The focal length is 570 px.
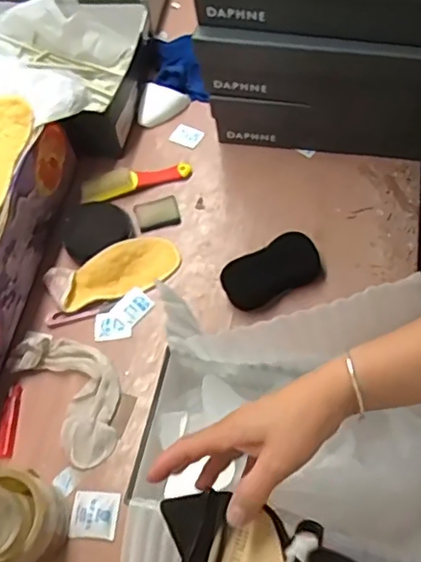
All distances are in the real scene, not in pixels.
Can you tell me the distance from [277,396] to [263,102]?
0.466 m

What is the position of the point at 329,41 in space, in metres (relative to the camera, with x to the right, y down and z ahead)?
(0.142, -0.286, 0.657)

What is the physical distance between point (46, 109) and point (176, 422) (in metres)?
0.416

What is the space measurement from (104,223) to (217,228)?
15.4 centimetres

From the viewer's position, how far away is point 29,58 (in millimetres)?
923

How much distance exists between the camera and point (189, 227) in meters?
0.791

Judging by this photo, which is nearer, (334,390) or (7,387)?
(334,390)

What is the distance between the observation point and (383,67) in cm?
66.0

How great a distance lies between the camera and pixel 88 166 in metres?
0.847

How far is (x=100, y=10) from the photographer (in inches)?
35.12

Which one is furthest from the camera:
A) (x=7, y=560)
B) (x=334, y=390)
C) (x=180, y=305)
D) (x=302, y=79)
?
(x=302, y=79)

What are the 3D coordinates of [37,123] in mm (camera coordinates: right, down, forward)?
(-217, -199, 720)

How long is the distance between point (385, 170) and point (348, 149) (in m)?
0.062

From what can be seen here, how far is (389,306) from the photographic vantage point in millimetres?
439

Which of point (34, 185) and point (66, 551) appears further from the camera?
point (34, 185)

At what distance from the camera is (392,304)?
43.8 cm

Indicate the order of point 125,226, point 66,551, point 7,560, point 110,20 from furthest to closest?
point 110,20
point 125,226
point 66,551
point 7,560

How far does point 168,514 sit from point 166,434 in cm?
10.7

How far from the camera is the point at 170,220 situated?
804 millimetres

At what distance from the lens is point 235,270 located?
71.6 centimetres

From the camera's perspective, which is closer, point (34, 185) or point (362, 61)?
point (362, 61)

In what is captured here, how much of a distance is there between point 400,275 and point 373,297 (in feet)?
1.044

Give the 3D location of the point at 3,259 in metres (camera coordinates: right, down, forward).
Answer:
(-0.241, -0.027, 0.684)
